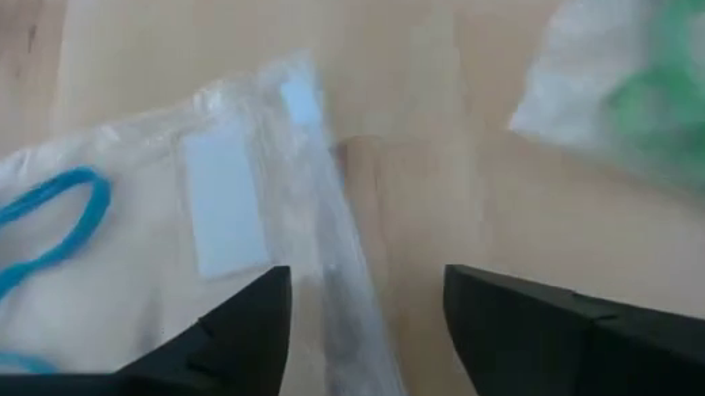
In this photo, of the wooden desk at column 160, row 29 and the spot at pixel column 678, row 64, the one closer to the camera is the spot at pixel column 678, row 64.
The direct distance between the spot at pixel column 673, row 271 and the wooden desk at column 160, row 29 works out to 16.7 centimetres.
A string stretched from the spot at pixel column 105, row 162 to the spot at pixel column 284, row 22 would measure 7.3 centimetres.
Taking depth into account, the spot at pixel column 678, row 64 and the spot at pixel column 571, row 274 are 6.6 centimetres apart.
In the comparison between the spot at pixel column 673, row 271 and the spot at pixel column 105, row 162, the closer to the camera is the spot at pixel column 673, row 271.
Between the spot at pixel column 571, row 274 and the spot at pixel column 284, row 22, the object deeper in the scene is the spot at pixel column 284, row 22.
Seen from the camera, the spot at pixel column 441, row 37 lies at a depth of 13.5 centimetres.
